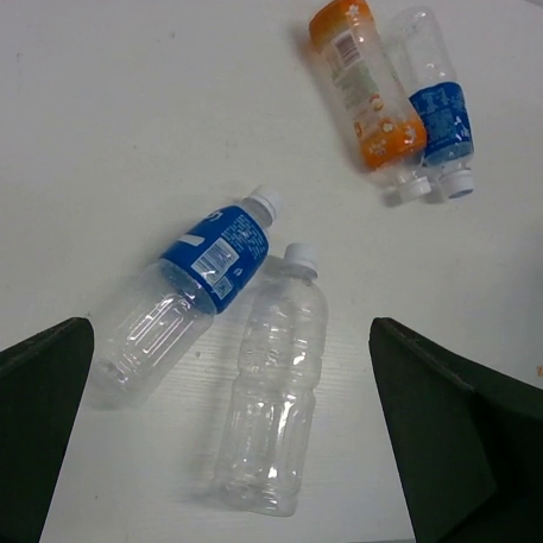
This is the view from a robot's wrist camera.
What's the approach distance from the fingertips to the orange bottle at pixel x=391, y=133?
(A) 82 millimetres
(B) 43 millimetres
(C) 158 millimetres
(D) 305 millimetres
(D) 305 millimetres
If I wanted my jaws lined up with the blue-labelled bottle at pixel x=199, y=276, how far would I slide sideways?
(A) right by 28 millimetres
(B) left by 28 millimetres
(B) left by 28 millimetres
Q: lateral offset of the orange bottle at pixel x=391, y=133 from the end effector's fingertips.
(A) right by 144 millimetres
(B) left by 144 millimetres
(A) right by 144 millimetres
